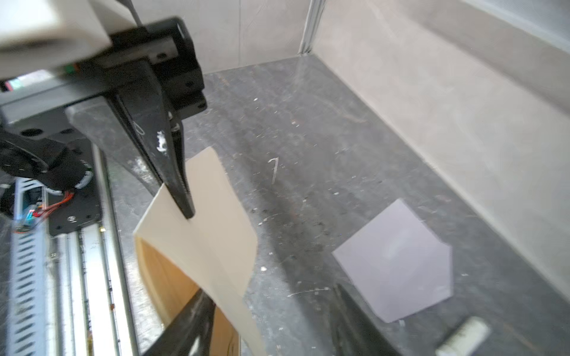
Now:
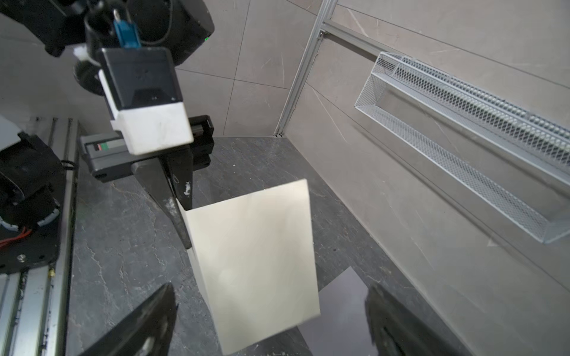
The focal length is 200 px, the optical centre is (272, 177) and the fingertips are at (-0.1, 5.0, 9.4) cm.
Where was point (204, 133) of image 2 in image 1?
[180, 52]
